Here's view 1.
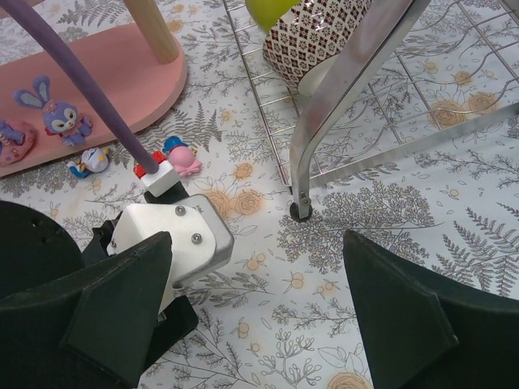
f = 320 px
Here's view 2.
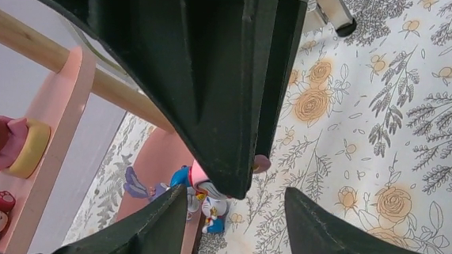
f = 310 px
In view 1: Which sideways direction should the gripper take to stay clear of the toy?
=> right
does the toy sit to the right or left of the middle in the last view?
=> left
